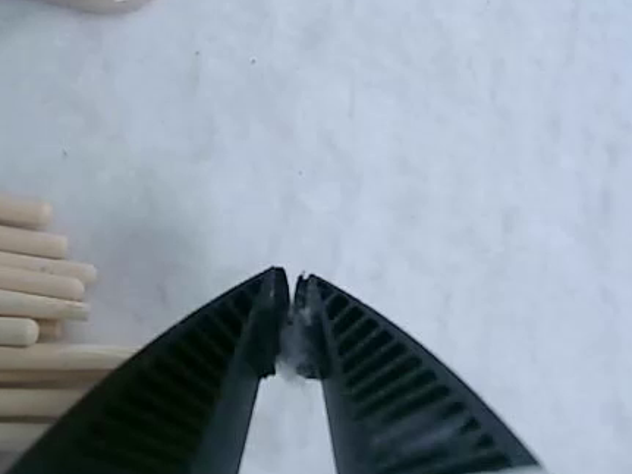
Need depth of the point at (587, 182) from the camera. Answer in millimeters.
It's 223 mm away.

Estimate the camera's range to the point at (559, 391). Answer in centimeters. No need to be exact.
It's 20 cm away.

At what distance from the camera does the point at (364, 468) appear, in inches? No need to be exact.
I'd say 3 in.

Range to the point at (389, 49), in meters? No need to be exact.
Maybe 0.21 m.

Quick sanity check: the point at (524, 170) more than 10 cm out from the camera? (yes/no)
yes

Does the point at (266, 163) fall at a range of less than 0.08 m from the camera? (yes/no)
no

